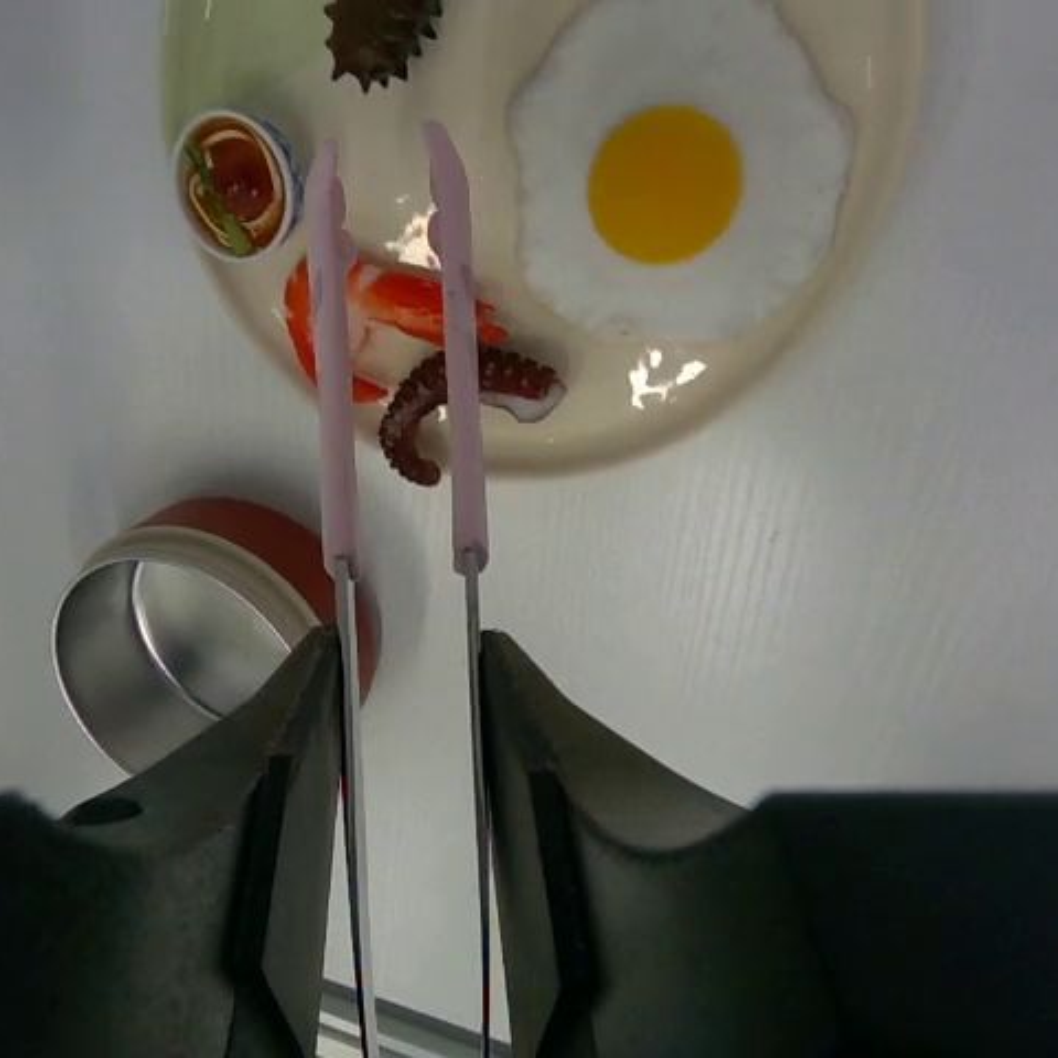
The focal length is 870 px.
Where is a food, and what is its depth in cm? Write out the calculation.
Pixel: (684, 144)
Opposite edges: (521, 171), (847, 171)
Size in pixels = 847 - 521 = 326 px
True size ≈ 8.4 cm
Depth = focal length * true size / size in pixels = 870 * 8.4 / 326 = 22.4 cm
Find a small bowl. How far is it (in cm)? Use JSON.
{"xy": [228, 131], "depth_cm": 24.8}
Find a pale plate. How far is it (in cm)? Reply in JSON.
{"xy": [252, 56], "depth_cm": 25.8}
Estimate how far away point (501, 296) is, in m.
0.260
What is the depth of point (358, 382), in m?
0.283
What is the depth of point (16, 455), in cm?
36.3
